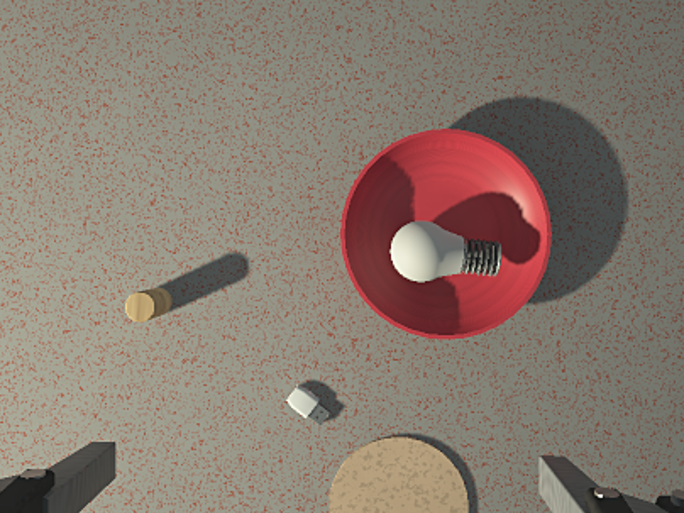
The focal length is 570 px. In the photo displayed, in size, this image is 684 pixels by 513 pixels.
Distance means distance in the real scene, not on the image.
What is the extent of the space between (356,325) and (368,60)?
0.20 metres

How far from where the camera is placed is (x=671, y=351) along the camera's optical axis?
0.42 meters

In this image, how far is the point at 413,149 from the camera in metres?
0.41

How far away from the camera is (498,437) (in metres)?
0.43

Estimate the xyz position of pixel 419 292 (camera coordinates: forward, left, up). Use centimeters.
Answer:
(42.1, -5.7, -2.6)

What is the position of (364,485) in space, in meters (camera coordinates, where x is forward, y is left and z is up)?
(0.428, -0.017, -0.169)

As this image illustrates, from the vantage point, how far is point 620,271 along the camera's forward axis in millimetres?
423

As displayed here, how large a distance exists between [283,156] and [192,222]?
0.279 ft

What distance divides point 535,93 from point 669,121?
0.10m

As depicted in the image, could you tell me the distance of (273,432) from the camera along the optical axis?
43.3cm

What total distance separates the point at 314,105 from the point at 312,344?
0.18 m

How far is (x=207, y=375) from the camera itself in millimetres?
433

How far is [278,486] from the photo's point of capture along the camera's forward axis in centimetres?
43.4

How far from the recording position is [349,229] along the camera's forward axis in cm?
40.3
